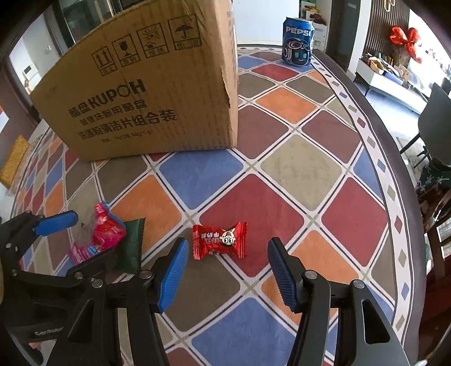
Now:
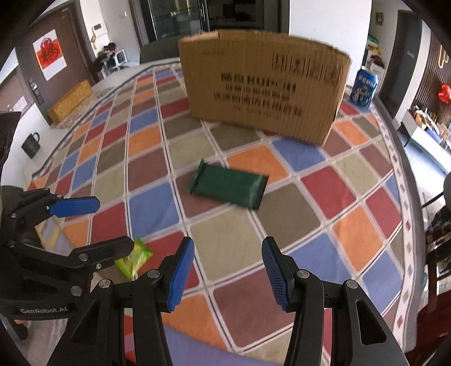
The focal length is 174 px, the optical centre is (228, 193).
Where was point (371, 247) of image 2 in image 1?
hidden
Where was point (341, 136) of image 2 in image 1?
[271, 114]
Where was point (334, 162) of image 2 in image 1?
[258, 165]
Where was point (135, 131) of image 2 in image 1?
[48, 194]
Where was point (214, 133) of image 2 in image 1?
[101, 177]
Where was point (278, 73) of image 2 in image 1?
[112, 77]
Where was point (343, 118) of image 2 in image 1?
[273, 86]
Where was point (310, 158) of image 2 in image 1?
[217, 172]
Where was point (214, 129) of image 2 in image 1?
[101, 170]
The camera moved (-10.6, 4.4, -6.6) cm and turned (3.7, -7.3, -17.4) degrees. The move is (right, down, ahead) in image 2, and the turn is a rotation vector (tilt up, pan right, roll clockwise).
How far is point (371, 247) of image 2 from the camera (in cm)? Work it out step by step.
Match in image 1: hidden, so can't triangulate
Depth ~ 15.3 cm
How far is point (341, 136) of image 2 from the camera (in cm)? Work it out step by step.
Match in image 1: (271, 114)
Lens distortion: too large to triangulate
Depth ~ 25.3 cm
